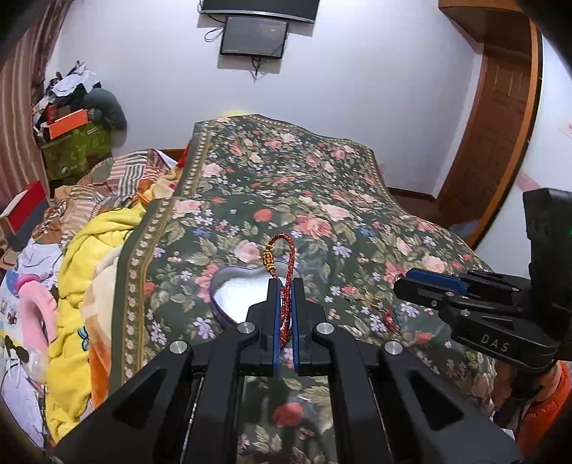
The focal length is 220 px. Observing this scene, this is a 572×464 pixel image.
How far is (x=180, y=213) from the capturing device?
1.051ft

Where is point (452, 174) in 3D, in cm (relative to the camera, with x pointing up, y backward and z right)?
(55.7, -169.6, 166.3)

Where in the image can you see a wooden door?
(500, 124)

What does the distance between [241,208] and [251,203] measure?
0.79 inches

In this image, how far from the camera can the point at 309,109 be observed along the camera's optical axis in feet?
4.588

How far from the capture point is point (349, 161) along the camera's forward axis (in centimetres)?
81.2

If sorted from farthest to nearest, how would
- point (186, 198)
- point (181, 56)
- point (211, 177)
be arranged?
1. point (181, 56)
2. point (211, 177)
3. point (186, 198)

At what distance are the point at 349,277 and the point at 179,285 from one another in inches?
8.74

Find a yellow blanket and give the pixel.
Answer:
[89, 285]

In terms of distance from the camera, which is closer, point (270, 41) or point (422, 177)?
point (270, 41)

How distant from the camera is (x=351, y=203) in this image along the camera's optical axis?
0.514 m

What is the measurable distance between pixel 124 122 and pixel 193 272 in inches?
62.47

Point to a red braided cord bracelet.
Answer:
(286, 257)

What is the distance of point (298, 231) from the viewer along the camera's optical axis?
31.7 cm

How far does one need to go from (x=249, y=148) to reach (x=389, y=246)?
53.9 centimetres

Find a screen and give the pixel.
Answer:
(254, 36)

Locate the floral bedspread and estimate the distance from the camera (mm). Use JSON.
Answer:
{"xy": [286, 178], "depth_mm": 575}

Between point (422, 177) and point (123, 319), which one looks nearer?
point (123, 319)

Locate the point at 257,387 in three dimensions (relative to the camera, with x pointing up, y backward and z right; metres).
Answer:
(-0.140, -0.158, -0.027)

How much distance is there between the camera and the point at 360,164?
83.1cm

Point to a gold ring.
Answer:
(372, 300)

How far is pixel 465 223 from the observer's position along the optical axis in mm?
1377

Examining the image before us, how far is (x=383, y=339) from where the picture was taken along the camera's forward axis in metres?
0.222
